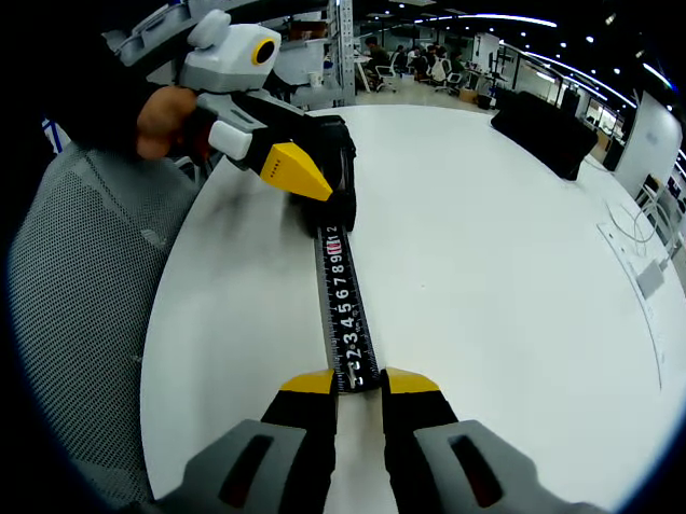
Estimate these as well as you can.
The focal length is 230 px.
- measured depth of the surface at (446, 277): 157 millimetres
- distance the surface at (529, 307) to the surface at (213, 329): 242 millimetres
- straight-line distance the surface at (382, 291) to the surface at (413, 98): 4058 millimetres
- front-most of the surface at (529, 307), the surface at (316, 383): the surface at (316, 383)
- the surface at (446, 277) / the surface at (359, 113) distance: 402 millimetres
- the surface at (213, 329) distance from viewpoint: 144 millimetres
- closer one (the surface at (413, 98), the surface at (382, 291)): the surface at (382, 291)
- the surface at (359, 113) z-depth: 406 millimetres
